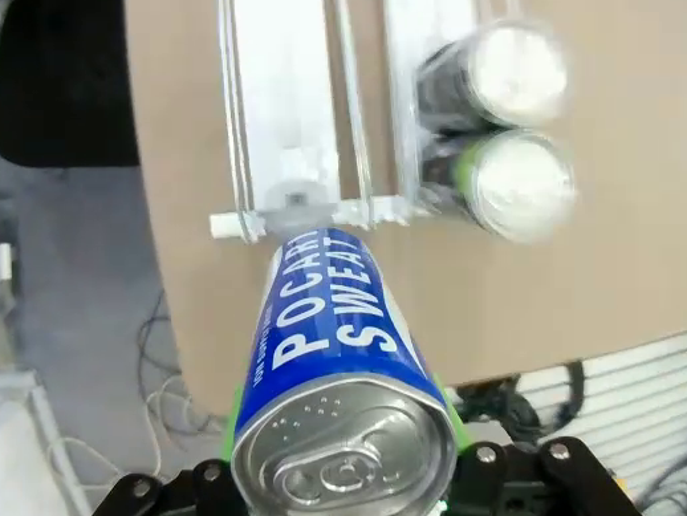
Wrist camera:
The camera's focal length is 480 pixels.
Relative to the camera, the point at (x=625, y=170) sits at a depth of 37.8 centimeters.
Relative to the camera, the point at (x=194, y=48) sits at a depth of 33.1 centimeters.
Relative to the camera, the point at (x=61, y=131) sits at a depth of 79.5 centimeters.
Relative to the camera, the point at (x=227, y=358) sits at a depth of 38.7 centimeters.
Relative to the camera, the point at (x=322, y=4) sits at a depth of 32.6 centimeters.
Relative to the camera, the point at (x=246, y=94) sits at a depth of 33.7 centimeters.
